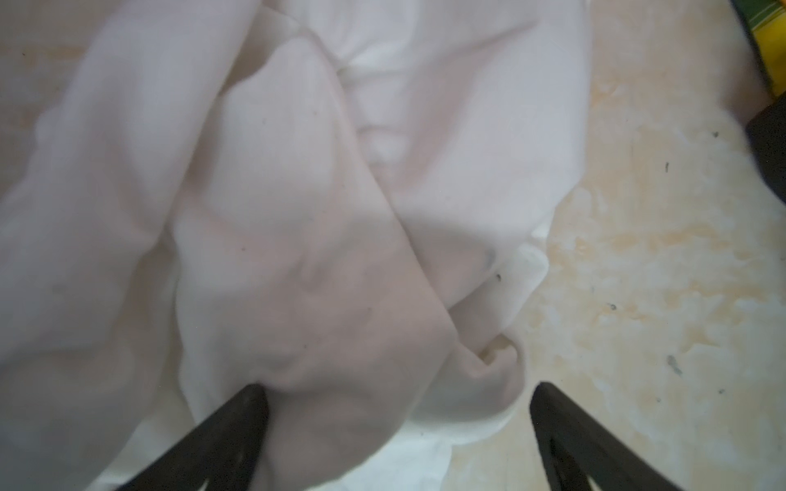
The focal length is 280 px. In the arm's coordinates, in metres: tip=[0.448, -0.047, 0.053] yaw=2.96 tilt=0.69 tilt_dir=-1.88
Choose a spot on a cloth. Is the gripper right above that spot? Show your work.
Cloth: pixel (276, 212)
Going straight down, the gripper lands at: (395, 402)
Offset right in the image: about -0.039 m
Offset up in the image: about 0.059 m
Image right, in the arm's axes = (cos(yaw), sin(yaw)) = (cos(2.96), sin(2.96)) = (-0.984, 0.181)
Image up, in the arm's axes = (-sin(yaw), cos(yaw)) = (-0.181, -0.984)
Move = offset right * image right + offset up * image up = -0.039 * (-0.984, 0.181) + 0.059 * (-0.181, -0.984) = (0.028, -0.065) m
Goal = tip + move = (0.448, -0.047) + (0.028, -0.065) = (0.476, -0.112) m
Length of the move = sqrt(0.028^2 + (-0.065)^2) = 0.071 m
Lined up (within 0.02 m)? 0.071 >= 0.02, so no
